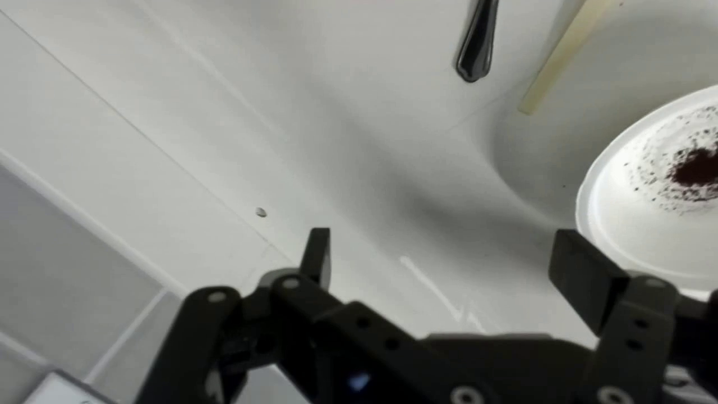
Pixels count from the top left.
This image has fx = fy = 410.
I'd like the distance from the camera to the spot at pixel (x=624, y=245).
0.308 m

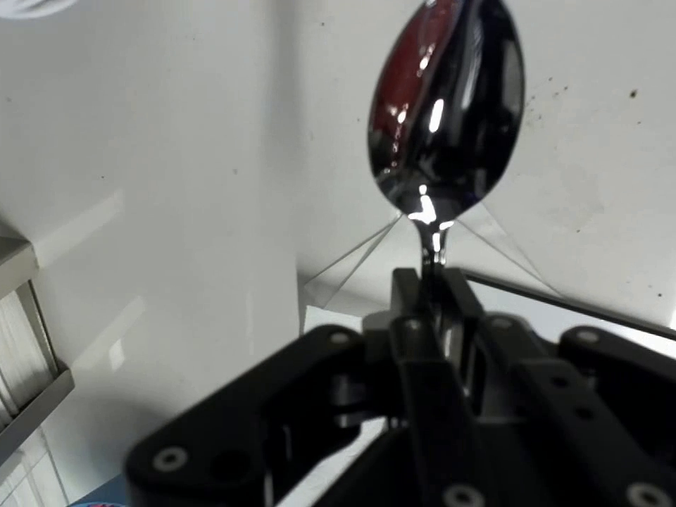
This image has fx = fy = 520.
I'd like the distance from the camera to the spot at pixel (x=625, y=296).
0.292 m

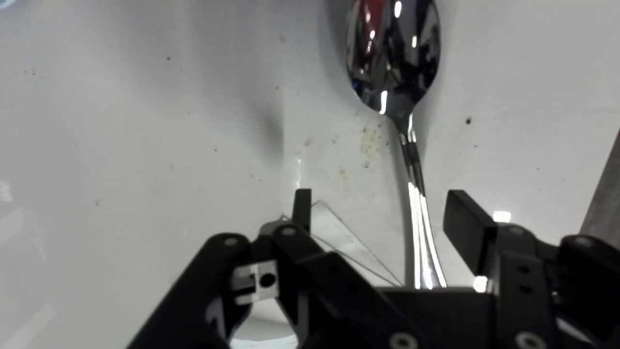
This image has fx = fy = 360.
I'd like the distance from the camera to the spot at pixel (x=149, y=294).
0.239 m

